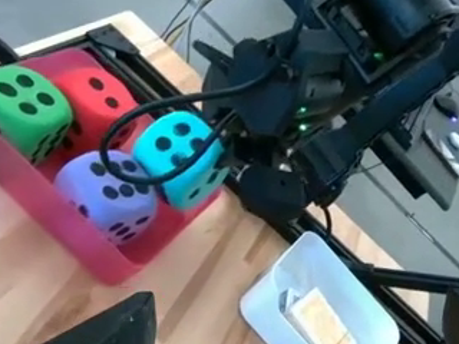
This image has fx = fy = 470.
> For the fingers to point straight at the green die @ (x=15, y=105), how much horizontal and vertical travel is needed?
left by 24.7 cm, up by 1.5 cm
> how much distance between gripper fingers and the purple die @ (x=109, y=199)
38.1 cm
> camera to the green die @ (x=15, y=105) distance pls
44.2 cm
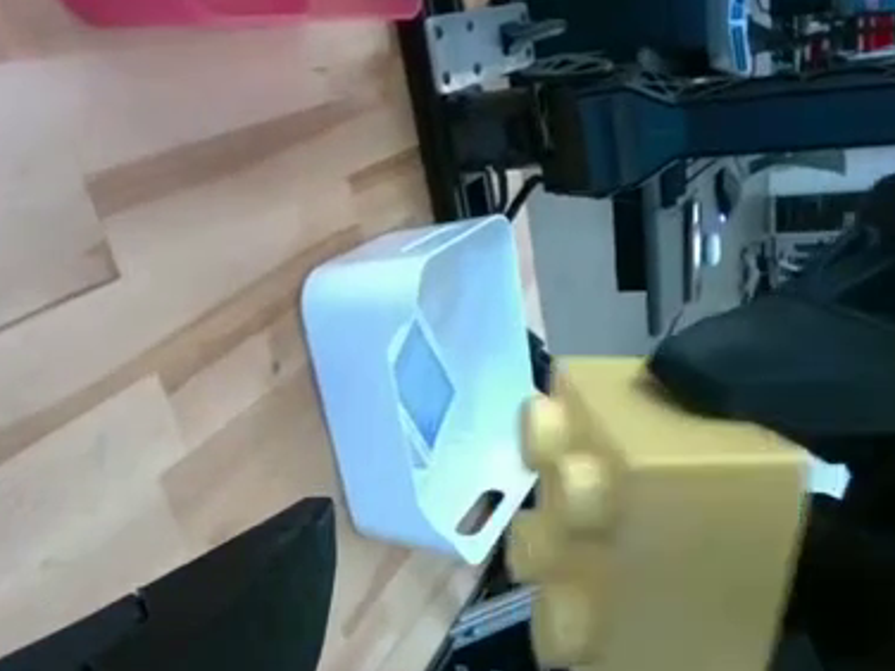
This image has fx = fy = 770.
> how much distance between gripper fingers and the small yellow block
3.4 cm
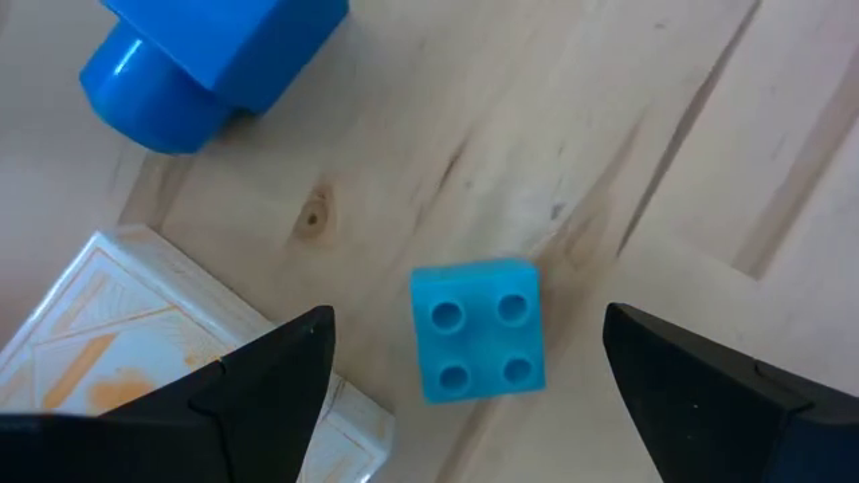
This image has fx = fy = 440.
> how much distance between gripper fingers and the light-blue block
0.3 cm
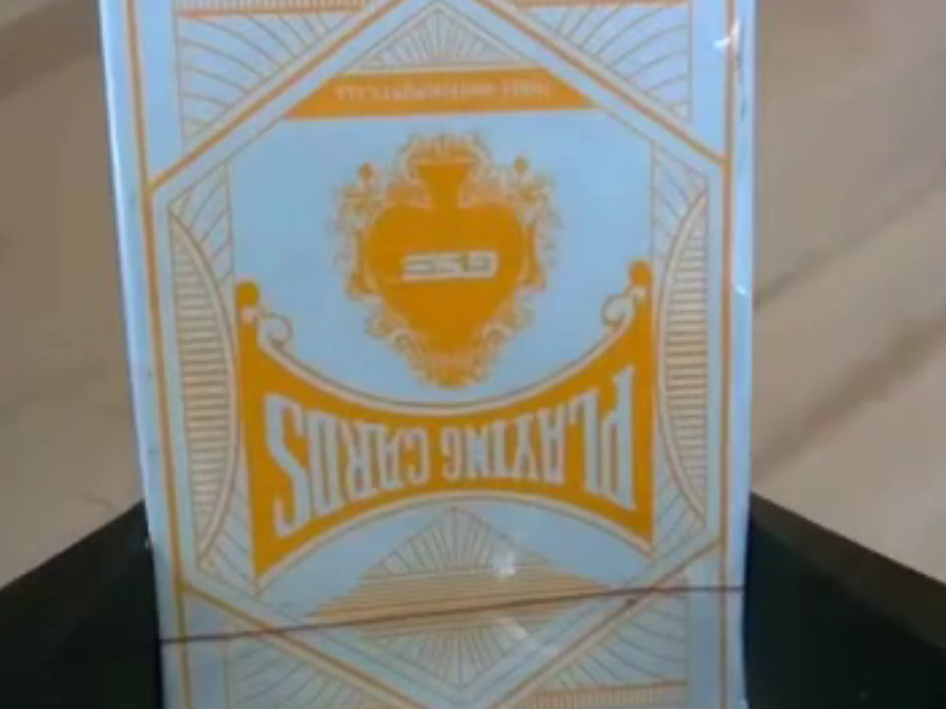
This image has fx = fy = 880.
> how much distance between gripper fingers and the card pack
3.0 cm
